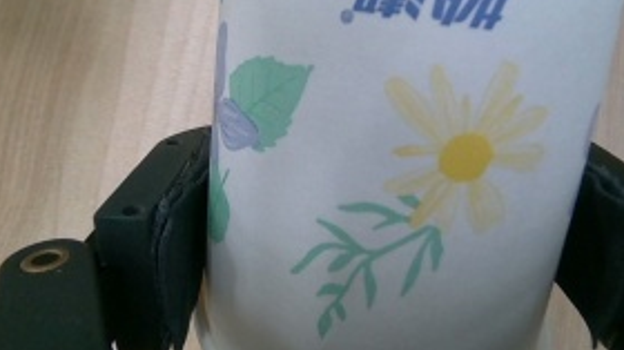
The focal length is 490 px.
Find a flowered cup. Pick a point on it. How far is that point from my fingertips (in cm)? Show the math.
Where the fingertips would meet: pixel (362, 186), depth ≈ 11.4 cm
Flowered cup: pixel (424, 1), depth ≈ 4.3 cm
Ahead = object depth - fingertip depth = 4.3 - 11.4 = -7.1 cm
Right of the fingertips ≈ 0.0 cm
Down from the fingertips ≈ -2.1 cm
Distance = √(ahead² + right² + down²) = √((-7.1)² + 0.0² + (-2.1)²) = 7.4 cm
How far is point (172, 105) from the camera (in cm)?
15.4
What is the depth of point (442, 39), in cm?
4.4
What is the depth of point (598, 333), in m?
0.063
